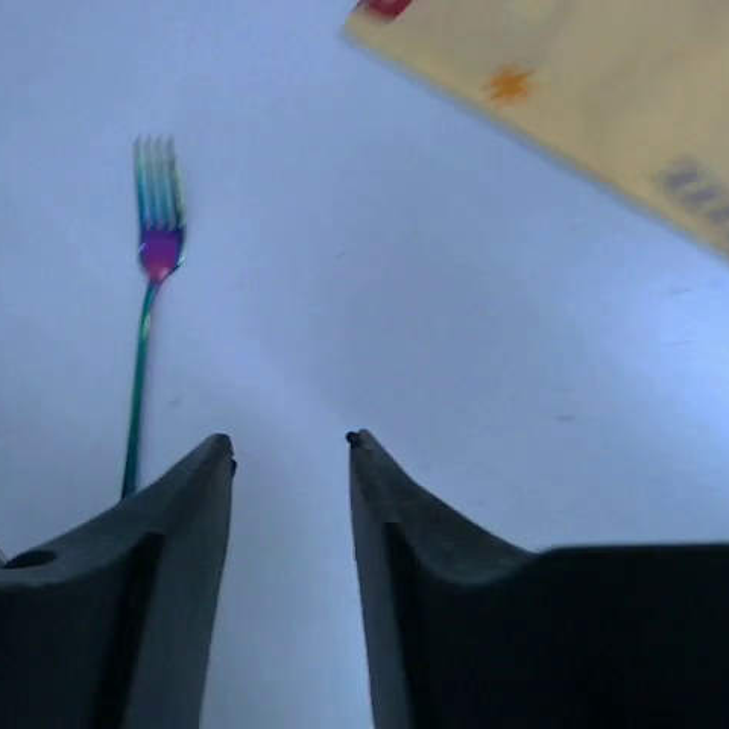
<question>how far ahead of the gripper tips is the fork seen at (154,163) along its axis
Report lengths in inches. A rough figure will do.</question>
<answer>~7 inches</answer>
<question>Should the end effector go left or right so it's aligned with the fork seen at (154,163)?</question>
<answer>Left</answer>
